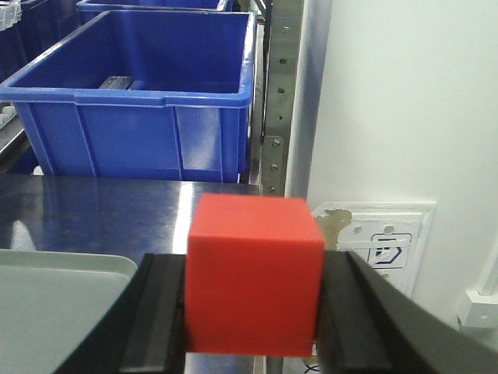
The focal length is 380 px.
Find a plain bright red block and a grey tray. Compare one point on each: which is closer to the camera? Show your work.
Plain bright red block: pixel (254, 255), depth ≈ 8.9 cm
Grey tray: pixel (56, 294), depth ≈ 37.7 cm
Comparison: 8.9 < 37.7
Closer: plain bright red block
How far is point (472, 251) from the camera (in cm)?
91.3
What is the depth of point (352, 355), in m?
0.085
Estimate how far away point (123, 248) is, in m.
0.443
